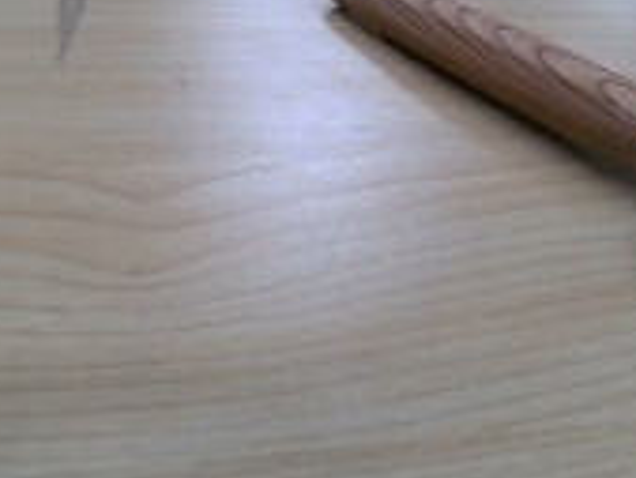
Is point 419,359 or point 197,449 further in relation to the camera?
point 419,359

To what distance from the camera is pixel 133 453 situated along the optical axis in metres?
0.140

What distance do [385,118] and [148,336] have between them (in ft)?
0.328

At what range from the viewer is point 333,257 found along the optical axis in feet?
0.603

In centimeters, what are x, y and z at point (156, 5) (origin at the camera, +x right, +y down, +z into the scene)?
(-5.4, -7.7, 26.5)

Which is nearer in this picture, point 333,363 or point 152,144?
point 333,363

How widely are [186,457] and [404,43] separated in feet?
0.506

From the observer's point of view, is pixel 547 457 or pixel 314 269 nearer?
pixel 547 457

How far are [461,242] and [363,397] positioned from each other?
5.2 cm

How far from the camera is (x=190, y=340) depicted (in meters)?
0.161

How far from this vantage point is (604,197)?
0.212 meters

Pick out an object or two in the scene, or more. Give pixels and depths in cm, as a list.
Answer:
- wooden-handled steel scoop (634,118): 20.7 cm

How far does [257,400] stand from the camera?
0.499 feet

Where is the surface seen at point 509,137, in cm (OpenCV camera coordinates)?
(5.1, -2.7, 22.8)

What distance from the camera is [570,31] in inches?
10.98

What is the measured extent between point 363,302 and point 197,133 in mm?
70

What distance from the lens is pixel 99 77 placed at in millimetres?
229

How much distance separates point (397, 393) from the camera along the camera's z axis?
0.158 metres
